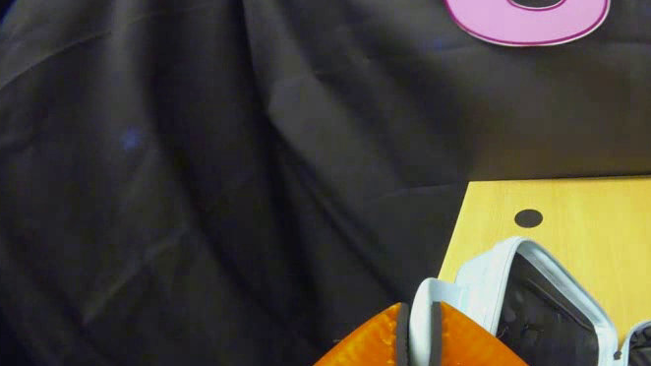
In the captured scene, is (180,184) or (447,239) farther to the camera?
(447,239)

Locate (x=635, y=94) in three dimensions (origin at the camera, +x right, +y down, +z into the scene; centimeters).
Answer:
(51.0, -18.1, 32.0)

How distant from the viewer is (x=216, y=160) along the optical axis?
543 millimetres

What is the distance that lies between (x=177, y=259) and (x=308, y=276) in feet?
1.121

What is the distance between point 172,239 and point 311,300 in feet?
1.234

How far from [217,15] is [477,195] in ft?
2.217

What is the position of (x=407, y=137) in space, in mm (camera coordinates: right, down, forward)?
(168, -109, 634)

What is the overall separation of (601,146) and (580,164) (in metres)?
0.066

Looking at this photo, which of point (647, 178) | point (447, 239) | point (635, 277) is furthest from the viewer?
point (447, 239)

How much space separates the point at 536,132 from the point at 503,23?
9.72 inches

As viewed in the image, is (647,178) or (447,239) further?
(447,239)

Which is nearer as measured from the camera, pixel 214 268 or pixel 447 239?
pixel 214 268

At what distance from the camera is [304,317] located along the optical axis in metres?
0.663

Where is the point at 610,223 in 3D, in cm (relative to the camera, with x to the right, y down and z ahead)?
(46.2, 8.3, 36.0)

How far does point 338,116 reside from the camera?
659 millimetres

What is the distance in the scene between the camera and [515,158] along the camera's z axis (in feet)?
1.800

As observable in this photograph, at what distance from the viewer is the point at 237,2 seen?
1.776 feet

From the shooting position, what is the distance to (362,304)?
81.3cm

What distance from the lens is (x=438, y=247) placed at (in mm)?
773

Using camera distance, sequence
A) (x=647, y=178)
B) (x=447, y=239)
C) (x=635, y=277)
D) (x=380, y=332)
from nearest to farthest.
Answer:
(x=380, y=332), (x=635, y=277), (x=647, y=178), (x=447, y=239)

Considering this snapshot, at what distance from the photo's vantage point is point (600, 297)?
27.5cm

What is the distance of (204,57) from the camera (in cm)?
51.0

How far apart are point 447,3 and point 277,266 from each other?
642 millimetres
